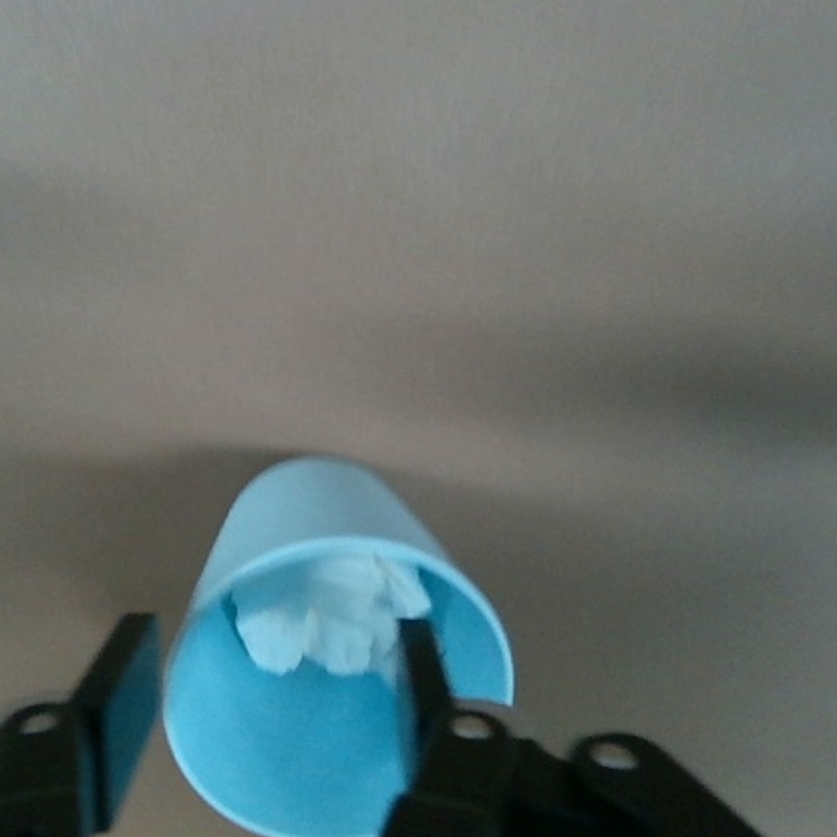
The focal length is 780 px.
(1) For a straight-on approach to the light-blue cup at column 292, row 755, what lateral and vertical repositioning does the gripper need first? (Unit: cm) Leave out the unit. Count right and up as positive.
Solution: [+0.3, -2.7]
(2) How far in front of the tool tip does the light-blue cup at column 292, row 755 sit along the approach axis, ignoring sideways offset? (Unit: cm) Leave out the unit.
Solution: 2.0
